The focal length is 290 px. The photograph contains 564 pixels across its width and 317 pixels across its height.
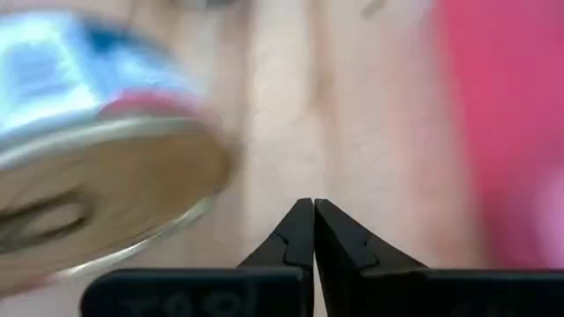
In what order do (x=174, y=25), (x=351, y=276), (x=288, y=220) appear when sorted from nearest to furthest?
(x=351, y=276) → (x=288, y=220) → (x=174, y=25)

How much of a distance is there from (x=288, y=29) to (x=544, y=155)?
183mm

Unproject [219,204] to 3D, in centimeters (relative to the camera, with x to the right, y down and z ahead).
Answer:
(-3.0, 2.2, 13.7)

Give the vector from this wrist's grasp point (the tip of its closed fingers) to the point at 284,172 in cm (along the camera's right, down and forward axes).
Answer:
(-1.0, -1.2, 4.0)

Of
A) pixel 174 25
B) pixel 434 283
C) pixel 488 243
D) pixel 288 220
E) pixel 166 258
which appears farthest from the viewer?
pixel 174 25

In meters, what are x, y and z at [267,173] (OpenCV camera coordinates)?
(-0.008, 0.007, 0.147)

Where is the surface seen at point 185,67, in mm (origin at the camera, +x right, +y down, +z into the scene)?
(-56, -53, 164)

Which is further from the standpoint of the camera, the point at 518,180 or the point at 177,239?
the point at 518,180

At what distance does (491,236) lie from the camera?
0.15m

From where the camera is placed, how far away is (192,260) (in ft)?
0.41

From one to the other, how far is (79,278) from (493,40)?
29.8 cm

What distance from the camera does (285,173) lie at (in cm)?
14.9

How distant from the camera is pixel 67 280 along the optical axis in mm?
116

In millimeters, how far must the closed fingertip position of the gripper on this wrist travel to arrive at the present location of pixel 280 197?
36

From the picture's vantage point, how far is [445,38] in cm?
20.8

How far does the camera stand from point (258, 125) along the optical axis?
0.16 meters

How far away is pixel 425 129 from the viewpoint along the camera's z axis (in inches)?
6.84

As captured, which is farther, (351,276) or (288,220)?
(288,220)

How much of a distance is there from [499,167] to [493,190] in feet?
0.06

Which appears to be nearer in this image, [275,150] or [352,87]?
[275,150]

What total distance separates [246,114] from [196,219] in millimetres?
62

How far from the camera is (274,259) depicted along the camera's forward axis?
61 mm

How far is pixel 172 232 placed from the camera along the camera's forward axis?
0.425 feet

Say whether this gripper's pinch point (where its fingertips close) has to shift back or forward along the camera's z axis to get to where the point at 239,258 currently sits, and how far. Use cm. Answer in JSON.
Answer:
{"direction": "forward", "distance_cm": 2.1}

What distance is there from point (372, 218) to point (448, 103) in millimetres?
99

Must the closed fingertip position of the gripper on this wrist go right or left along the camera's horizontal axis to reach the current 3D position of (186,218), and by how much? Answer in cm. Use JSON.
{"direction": "left", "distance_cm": 5.6}

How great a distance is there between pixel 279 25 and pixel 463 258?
0.17 meters
